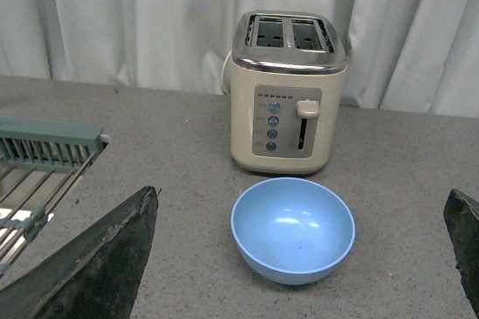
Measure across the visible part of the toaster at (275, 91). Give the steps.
Physical size ≈ 14.1 cm
Edges: (232, 88), (340, 97)
Size in the image = √((340 − 232)² + (97 − 88)²) = 108 px
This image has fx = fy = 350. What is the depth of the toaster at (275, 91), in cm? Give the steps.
Depth = focal length × physical size / size in the image = 350 × 14.1 / 108 = 45.7 cm
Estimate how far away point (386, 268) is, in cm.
40.1
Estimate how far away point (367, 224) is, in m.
0.46
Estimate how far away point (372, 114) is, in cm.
70.5
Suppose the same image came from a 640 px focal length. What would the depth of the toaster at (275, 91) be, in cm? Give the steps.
Depth = focal length × physical size / size in the image = 640 × 14.1 / 108 = 83.6 cm
